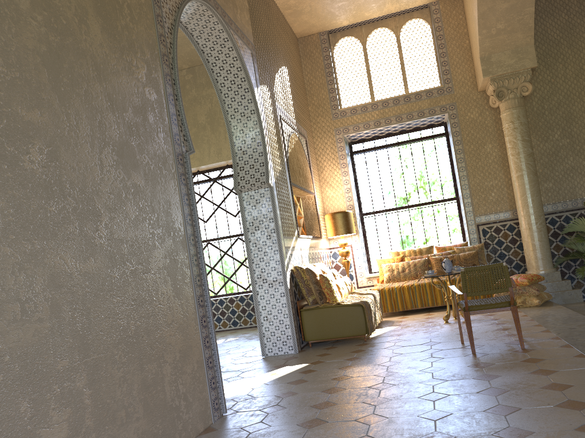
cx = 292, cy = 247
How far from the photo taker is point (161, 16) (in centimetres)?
596

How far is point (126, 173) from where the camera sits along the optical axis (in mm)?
4720

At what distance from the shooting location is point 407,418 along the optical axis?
479cm

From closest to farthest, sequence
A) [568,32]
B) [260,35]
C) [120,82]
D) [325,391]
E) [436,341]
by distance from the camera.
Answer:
[120,82] → [325,391] → [436,341] → [260,35] → [568,32]

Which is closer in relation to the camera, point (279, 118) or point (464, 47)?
point (279, 118)

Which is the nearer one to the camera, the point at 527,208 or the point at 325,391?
the point at 325,391

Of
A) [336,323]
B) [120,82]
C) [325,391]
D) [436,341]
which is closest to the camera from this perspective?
[120,82]

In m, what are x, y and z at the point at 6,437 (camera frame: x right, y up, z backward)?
(-1.70, -1.13, -3.01)

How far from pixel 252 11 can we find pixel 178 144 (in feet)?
18.0

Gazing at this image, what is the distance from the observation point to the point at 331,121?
14.1 m

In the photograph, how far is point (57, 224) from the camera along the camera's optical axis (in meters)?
3.72

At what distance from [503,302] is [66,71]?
6138 millimetres

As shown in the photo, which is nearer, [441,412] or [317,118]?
[441,412]

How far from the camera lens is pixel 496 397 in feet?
16.4

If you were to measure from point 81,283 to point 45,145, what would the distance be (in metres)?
1.06

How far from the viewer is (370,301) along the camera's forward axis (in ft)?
33.2

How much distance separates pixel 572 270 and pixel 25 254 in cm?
1272

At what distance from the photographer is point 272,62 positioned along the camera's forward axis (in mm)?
10961

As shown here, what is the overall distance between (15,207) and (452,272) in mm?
8481

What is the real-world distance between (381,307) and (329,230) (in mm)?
2366

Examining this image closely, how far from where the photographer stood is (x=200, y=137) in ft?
49.7

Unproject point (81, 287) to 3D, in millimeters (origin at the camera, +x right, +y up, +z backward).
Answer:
(-1609, -306, -3866)

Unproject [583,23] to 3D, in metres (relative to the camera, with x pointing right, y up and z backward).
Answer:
(7.19, 5.56, -12.53)
